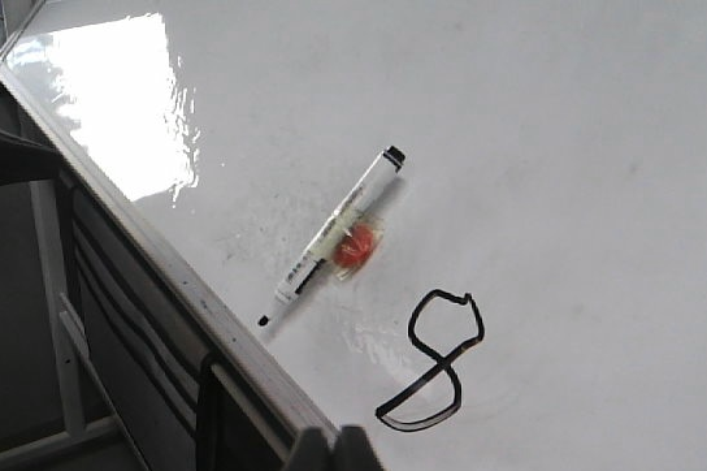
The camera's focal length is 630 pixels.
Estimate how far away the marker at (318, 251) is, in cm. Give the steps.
Physical size ~ 14.1 cm
Edges: (260, 325), (399, 150)
Apparent size = sqrt((399 - 260)**2 + (325 - 150)**2) = 223 px
Distance from the camera = focal length * physical size / apparent size = 630 * 14.1 / 223 = 39.8 cm
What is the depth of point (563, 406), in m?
0.30
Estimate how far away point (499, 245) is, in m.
0.35
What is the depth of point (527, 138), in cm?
36.5
